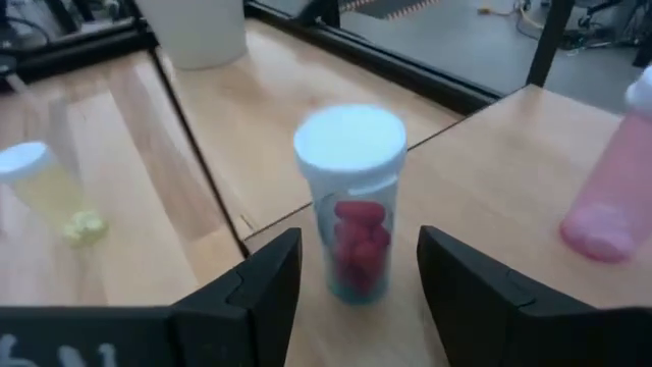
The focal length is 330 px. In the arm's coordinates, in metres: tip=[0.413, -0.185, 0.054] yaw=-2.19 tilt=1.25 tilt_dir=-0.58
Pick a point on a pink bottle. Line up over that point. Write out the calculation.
Pink bottle: at (611, 194)
Going straight down, the gripper lands at: (363, 242)
Gap right in the image ≈ 0.079 m
Gap up in the image ≈ 0.006 m
Image right, in the arm's axes = (cos(yaw), sin(yaw)) = (cos(-2.19), sin(-2.19)) = (-0.580, -0.814)
Image up, in the arm's axes = (-sin(yaw), cos(yaw)) = (0.814, -0.580)
Move = gap right × image right + gap up × image up = 0.079 × (-0.580, -0.814) + 0.006 × (0.814, -0.580) = (-0.041, -0.068) m
New position = tip + move = (0.413, -0.185) + (-0.041, -0.068) = (0.372, -0.253) m
Distance to move = √((-0.041)² + (-0.068)²) = 0.079 m
Lined up before moving (within 0.02 m)? 0.079 ≥ 0.02, so no
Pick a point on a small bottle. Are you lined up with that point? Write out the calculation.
Small bottle: at (349, 204)
Going straight down, the gripper lands at: (363, 242)
Gap right in the image ≈ -0.002 m
Gap up in the image ≈ -0.015 m (as if seen from straight overhead; perspective puts the point's pixel above the landing spot)
Image right, in the arm's axes = (cos(yaw), sin(yaw)) = (cos(-2.19), sin(-2.19)) = (-0.580, -0.814)
Image up, in the arm's axes = (-sin(yaw), cos(yaw)) = (0.814, -0.580)
Move = gap right × image right + gap up × image up = -0.002 × (-0.580, -0.814) + (-0.015) × (0.814, -0.580) = (-0.011, 0.010) m
New position = tip + move = (0.413, -0.185) + (-0.011, 0.010) = (0.402, -0.175) m
Distance to move = √((-0.011)² + 0.010²) = 0.015 m
Lined up (within 0.02 m)? 0.015 < 0.02, so yes
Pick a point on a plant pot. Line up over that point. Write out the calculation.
Plant pot: at (194, 30)
Going straight down, the gripper lands at: (363, 242)
Gap right in the image ≈ -0.159 m
Gap up in the image ≈ 0.309 m
Image right, in the arm's axes = (cos(yaw), sin(yaw)) = (cos(-2.19), sin(-2.19)) = (-0.580, -0.814)
Image up, in the arm's axes = (-sin(yaw), cos(yaw)) = (0.814, -0.580)
Move = gap right × image right + gap up × image up = -0.159 × (-0.580, -0.814) + 0.309 × (0.814, -0.580) = (0.344, -0.050) m
New position = tip + move = (0.413, -0.185) + (0.344, -0.050) = (0.757, -0.235) m
Distance to move = √(0.344² + (-0.050)²) = 0.348 m
Lined up before moving (within 0.02 m)? 0.348 ≥ 0.02, so no
